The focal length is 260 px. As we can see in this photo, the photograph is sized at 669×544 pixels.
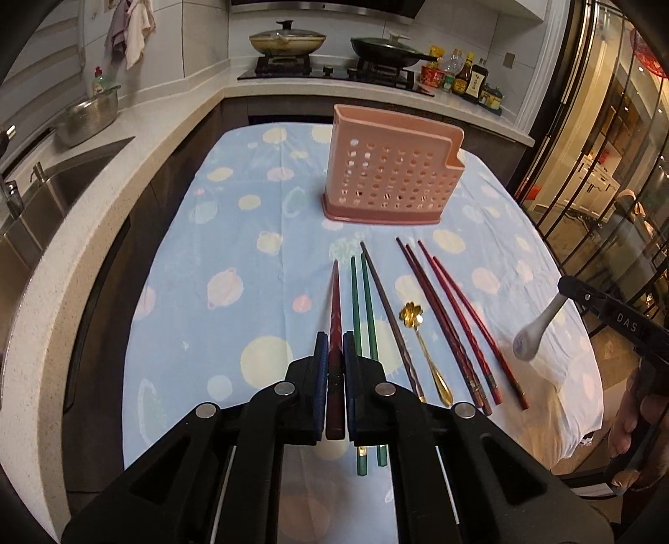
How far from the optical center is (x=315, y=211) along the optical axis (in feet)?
1.16

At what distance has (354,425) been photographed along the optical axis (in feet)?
0.20

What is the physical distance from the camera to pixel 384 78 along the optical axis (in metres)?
0.84

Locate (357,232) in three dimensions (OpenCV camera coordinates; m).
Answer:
(0.029, -0.053, 0.342)

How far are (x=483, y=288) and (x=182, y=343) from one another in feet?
1.22

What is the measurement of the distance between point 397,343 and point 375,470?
13.0cm

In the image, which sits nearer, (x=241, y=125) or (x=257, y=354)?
(x=257, y=354)

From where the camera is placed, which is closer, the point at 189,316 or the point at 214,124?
the point at 189,316

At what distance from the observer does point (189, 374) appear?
201 mm

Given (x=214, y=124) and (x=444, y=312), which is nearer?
(x=444, y=312)

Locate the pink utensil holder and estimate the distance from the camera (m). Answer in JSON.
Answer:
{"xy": [393, 168], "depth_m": 0.287}

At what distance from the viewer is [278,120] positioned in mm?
769

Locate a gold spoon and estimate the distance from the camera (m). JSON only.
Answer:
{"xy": [422, 347], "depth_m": 0.252}

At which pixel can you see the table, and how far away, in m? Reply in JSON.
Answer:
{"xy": [209, 234], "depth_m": 0.304}

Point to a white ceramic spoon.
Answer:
(537, 331)

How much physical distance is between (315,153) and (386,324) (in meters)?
0.35

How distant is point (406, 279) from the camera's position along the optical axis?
30.3cm

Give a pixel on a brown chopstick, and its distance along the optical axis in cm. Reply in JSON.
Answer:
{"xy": [385, 301], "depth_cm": 27.7}

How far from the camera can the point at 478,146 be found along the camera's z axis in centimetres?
88.6

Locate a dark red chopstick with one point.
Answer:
(335, 310)

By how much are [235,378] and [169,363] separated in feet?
0.23

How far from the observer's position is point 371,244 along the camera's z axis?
0.33 m

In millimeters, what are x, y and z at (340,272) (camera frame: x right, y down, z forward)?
(6, 1, 297)
